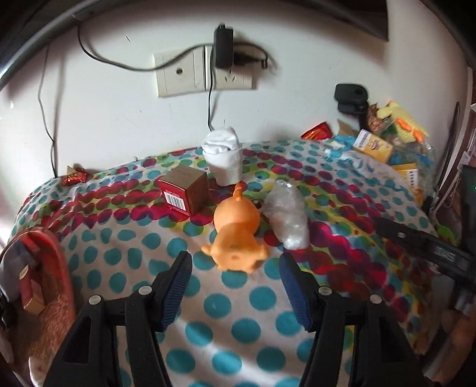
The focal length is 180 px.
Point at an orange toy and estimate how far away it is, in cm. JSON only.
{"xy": [235, 249], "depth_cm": 14.8}
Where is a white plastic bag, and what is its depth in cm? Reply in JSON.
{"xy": [285, 204], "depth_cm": 18.8}
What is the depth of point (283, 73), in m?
0.28
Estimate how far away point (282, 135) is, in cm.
39.2
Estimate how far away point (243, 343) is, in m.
0.12
